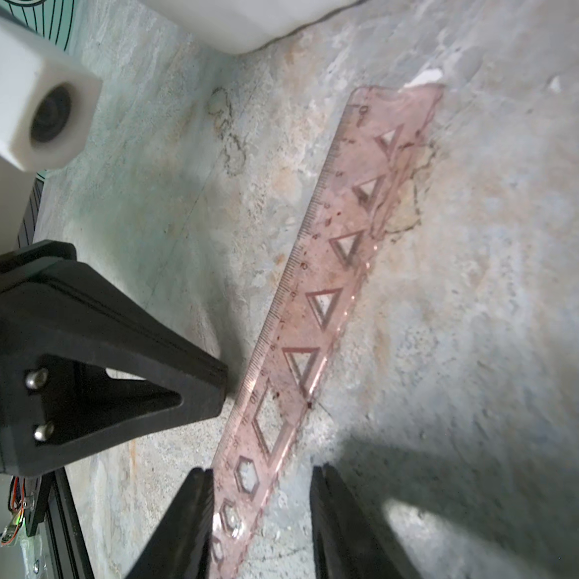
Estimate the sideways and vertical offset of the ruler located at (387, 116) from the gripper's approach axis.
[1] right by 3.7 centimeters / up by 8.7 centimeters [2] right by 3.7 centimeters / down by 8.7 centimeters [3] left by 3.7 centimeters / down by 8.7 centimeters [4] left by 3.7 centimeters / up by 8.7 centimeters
[1]
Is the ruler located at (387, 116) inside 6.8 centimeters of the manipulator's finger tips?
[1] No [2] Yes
[1]
